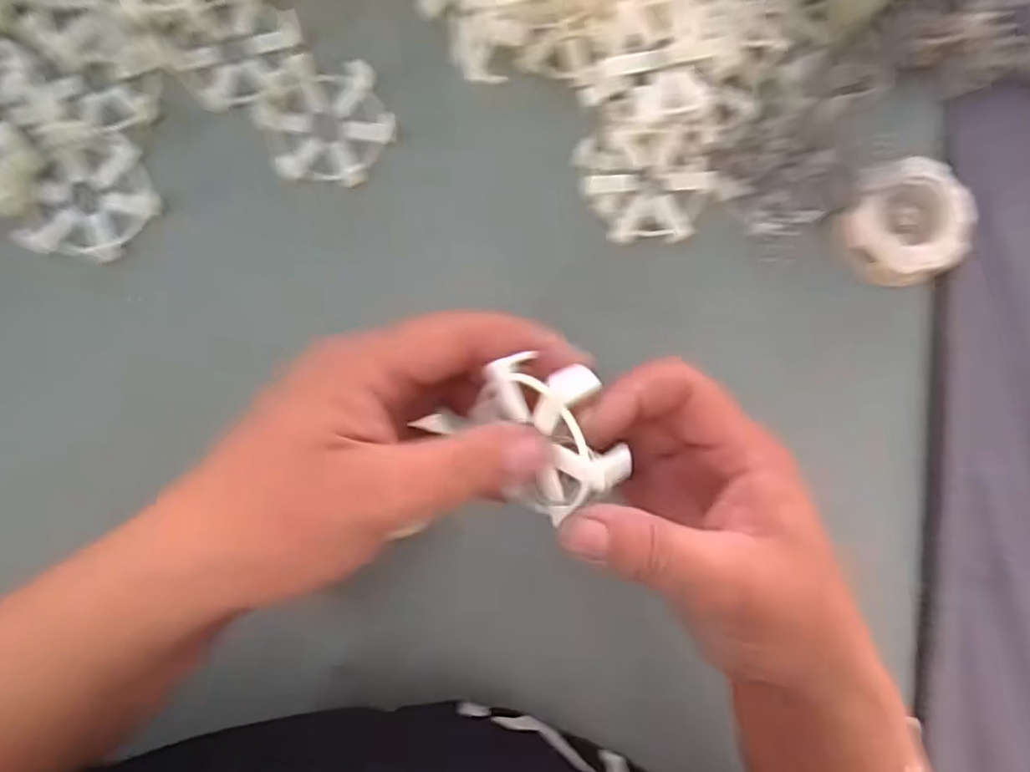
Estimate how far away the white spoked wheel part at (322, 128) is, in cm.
31.0
